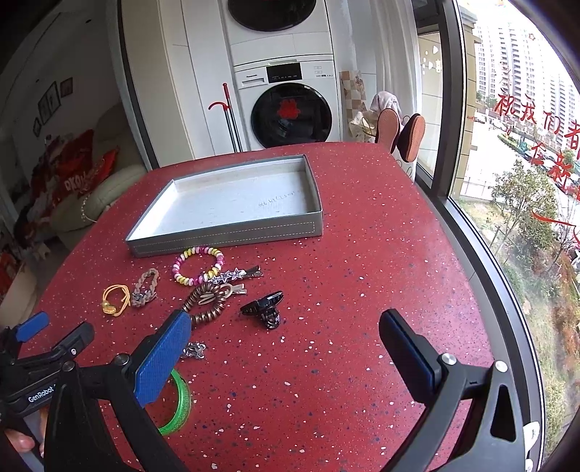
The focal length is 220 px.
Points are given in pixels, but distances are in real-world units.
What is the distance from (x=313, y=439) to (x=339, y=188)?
0.352 metres

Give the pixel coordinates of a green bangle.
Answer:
[179, 407]

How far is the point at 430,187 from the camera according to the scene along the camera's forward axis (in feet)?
3.350

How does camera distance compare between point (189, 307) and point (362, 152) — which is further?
point (362, 152)

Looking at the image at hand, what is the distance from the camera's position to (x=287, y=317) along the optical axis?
20.2cm

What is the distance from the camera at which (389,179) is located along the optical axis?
36.8cm

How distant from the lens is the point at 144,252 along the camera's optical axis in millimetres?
294

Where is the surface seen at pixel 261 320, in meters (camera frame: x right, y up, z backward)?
(-0.021, -0.068, -0.201)

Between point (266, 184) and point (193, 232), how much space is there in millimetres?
183

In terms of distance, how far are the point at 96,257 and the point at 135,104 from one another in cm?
113.3

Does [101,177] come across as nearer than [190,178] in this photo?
No

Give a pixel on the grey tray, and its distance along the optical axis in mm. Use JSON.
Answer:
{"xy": [225, 238], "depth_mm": 280}

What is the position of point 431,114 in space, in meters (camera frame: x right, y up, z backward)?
(1.116, 1.009, -1.187)

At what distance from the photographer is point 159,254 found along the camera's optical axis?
0.297 m

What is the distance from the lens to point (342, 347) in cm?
17.1

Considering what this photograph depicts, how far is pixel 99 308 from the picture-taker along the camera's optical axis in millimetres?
234

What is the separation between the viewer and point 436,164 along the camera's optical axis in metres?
0.884

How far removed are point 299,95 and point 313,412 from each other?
55.00 inches

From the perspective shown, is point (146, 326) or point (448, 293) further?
point (146, 326)
